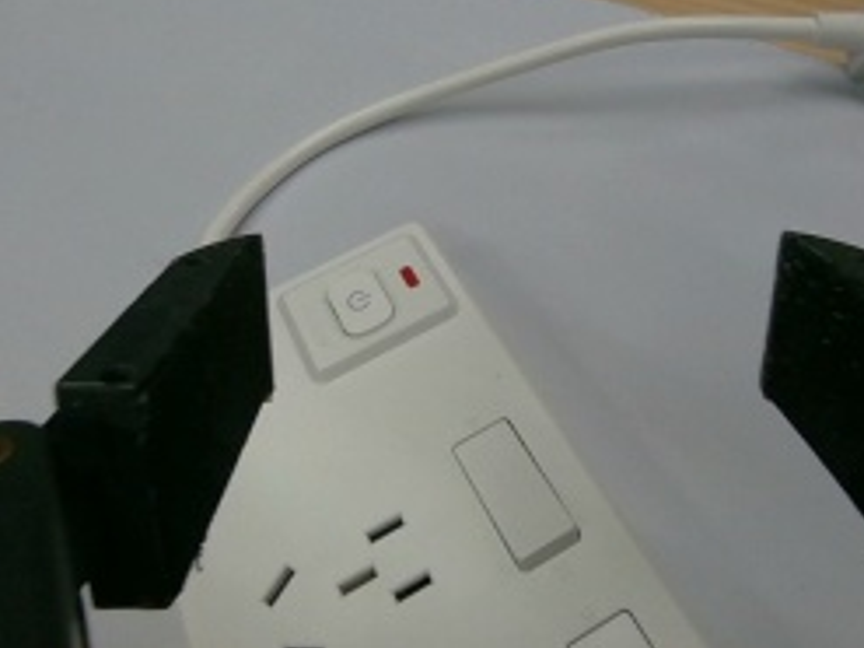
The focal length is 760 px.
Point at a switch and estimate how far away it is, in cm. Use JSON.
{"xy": [533, 523], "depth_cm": 14.8}
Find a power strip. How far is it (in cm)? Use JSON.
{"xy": [421, 530], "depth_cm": 15.2}
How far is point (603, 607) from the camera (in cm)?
13.9
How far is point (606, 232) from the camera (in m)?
0.222
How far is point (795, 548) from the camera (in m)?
0.164
